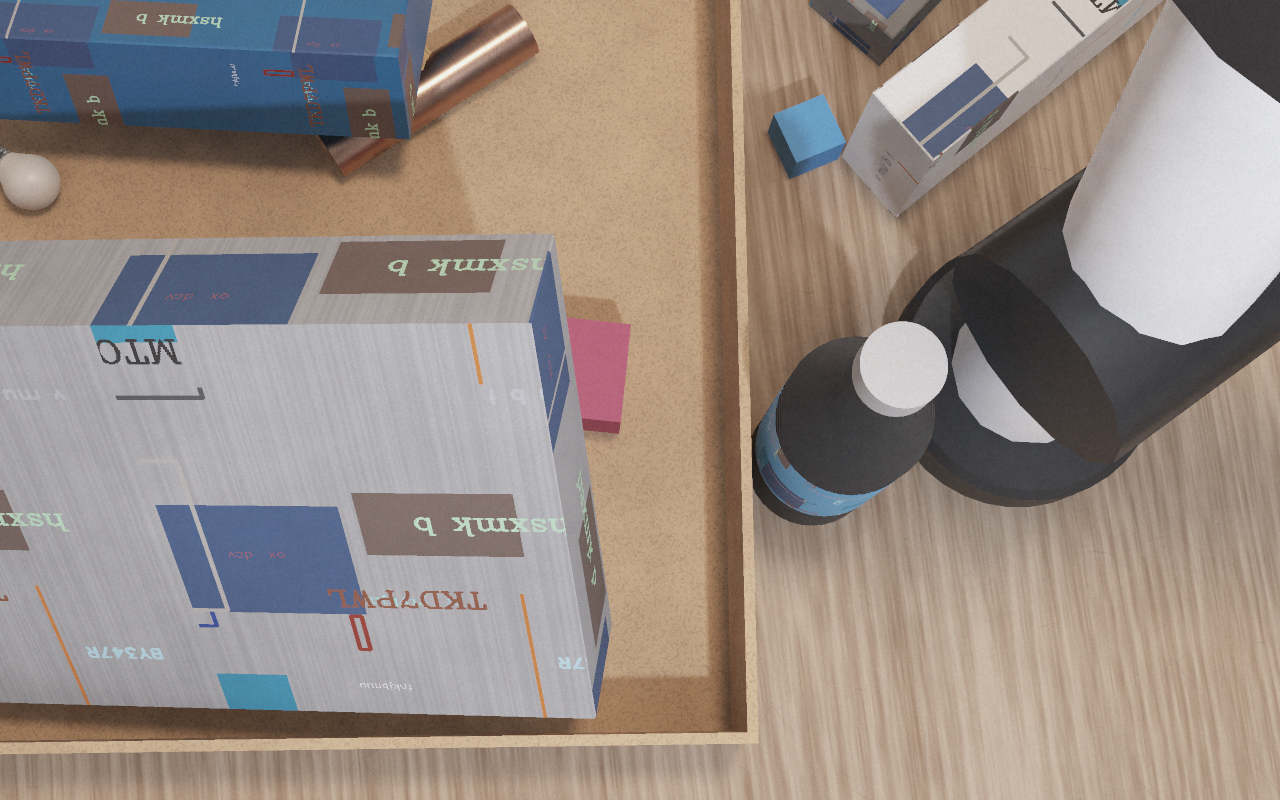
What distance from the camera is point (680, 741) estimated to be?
718 mm

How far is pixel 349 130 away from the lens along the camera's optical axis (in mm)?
774

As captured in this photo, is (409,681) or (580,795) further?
(580,795)

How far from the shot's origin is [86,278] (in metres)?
0.623

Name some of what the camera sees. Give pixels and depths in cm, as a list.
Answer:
- block (806, 136): 81.8 cm

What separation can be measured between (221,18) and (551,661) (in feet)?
1.007

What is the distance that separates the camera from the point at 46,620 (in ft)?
2.306

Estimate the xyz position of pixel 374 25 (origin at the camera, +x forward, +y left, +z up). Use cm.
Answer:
(74.3, 11.3, 15.9)

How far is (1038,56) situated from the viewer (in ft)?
2.501

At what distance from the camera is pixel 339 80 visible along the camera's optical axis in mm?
748

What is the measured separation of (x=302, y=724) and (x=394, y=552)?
16.7 centimetres

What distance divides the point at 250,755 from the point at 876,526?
303 millimetres

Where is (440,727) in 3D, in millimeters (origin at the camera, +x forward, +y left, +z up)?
(786, 90, -147)

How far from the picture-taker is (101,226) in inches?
32.29

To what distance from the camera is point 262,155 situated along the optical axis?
2.721 ft

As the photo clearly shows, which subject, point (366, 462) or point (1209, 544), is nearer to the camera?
point (366, 462)

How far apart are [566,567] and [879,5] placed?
1.087ft
